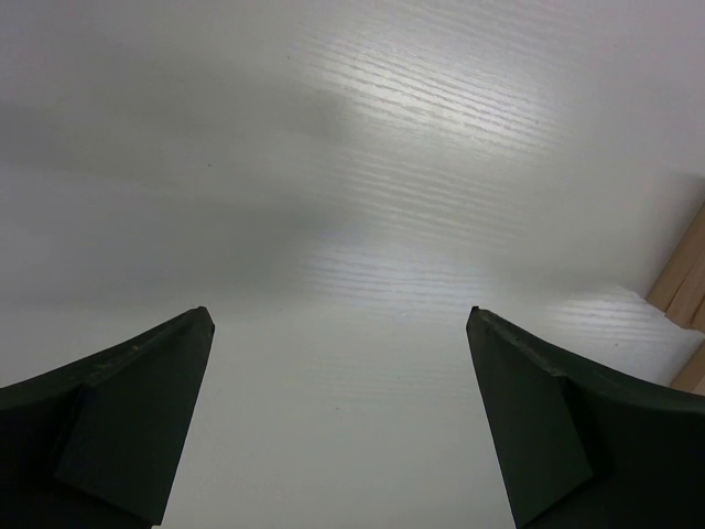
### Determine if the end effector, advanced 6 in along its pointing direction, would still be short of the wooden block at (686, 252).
No

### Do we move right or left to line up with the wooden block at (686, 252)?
To grasp the wooden block at (686, 252), the jaws have to slide right.

